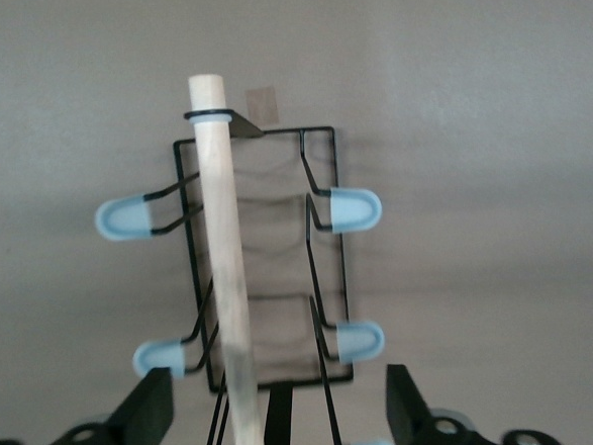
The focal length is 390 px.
The z-distance from the camera to the point at <561, 346> is 0.36 m.
The point at <335, 68> lies at roughly 0.31 m from the camera.
Measured from the camera, the point at <72, 318> is 0.35 m away.
The point at <386, 177> lies at roughly 0.33 m from the camera.
